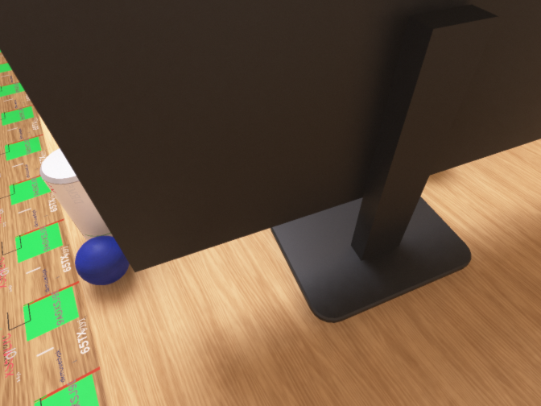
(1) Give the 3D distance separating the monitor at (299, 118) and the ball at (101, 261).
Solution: 10.6 in
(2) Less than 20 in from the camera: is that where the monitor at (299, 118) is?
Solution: yes
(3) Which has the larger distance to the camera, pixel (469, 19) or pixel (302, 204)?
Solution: pixel (302, 204)
